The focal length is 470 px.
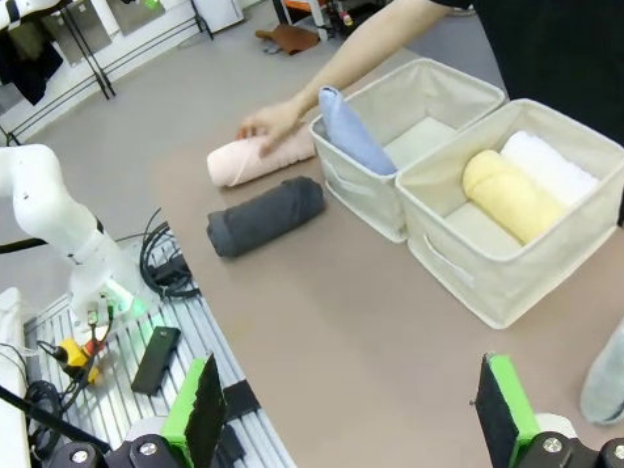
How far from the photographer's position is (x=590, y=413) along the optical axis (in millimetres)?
471

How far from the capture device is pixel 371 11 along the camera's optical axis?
3.05 meters

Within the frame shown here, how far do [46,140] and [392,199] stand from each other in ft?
12.89

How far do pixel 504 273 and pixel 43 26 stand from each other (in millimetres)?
4227

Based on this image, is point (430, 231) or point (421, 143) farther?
point (421, 143)

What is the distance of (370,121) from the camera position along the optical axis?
2.821 ft

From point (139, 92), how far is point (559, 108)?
140.53 inches

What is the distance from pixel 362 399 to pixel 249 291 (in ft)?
0.89

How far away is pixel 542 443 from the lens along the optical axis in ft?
0.29

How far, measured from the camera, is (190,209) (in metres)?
0.97

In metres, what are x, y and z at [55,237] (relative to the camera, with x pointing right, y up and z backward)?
(-0.501, -0.007, -0.840)

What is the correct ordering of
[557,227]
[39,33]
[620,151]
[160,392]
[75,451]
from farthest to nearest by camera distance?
1. [39,33]
2. [160,392]
3. [620,151]
4. [557,227]
5. [75,451]

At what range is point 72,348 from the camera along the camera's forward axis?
897 millimetres

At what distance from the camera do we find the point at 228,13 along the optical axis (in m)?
3.91

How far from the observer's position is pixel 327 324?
692 millimetres

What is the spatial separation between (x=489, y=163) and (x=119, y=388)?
32.35 inches

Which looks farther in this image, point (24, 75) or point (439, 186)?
point (24, 75)

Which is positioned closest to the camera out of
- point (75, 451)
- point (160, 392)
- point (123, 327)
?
point (75, 451)

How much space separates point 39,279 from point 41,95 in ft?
6.67

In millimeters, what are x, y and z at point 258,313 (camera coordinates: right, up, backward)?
(-84, -125, -740)

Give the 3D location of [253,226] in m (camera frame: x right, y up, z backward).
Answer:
(-0.097, 0.013, -0.791)

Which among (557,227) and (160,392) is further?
(160,392)

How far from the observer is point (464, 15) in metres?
3.04
